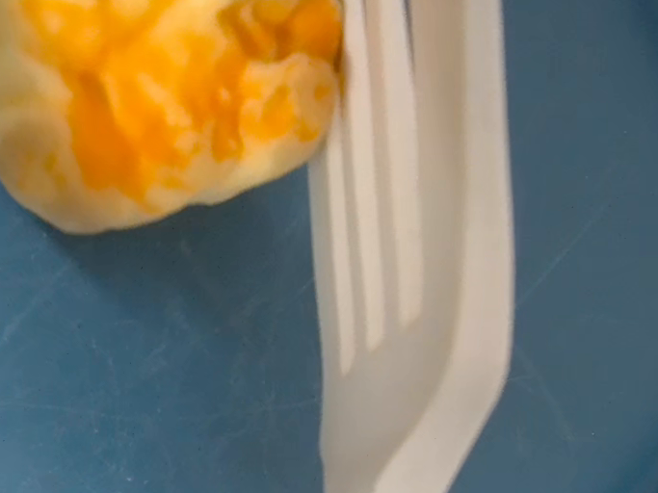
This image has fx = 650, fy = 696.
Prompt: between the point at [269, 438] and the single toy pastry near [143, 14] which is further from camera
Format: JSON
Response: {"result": "point at [269, 438]"}

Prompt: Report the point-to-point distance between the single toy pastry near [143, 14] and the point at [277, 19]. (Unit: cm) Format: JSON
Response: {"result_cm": 1.8}

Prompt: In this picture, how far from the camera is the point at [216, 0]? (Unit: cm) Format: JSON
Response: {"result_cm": 9.2}

